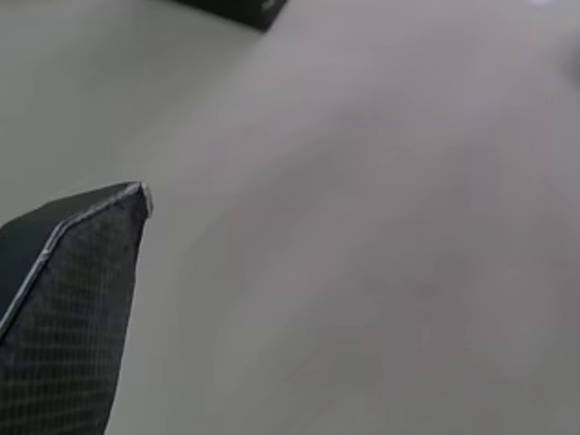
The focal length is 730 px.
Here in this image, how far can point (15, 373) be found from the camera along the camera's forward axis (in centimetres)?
6.5

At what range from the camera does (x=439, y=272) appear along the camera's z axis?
0.162m

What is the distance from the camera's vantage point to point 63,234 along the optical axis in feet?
0.253

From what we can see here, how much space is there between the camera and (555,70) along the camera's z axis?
0.185 m

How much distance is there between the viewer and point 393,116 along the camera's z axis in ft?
0.614

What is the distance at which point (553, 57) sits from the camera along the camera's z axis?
0.187m

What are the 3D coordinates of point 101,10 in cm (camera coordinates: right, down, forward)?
(-5.6, -6.3, 21.9)

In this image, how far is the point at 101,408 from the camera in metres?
0.086

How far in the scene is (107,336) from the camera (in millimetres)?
87

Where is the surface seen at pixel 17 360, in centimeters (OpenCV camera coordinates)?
(-2.4, 1.2, 6.5)

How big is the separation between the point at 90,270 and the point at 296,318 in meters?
0.082

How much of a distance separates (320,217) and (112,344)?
91 millimetres

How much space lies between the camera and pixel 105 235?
88 mm

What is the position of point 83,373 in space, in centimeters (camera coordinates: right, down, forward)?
(-2.2, 1.7, 7.9)
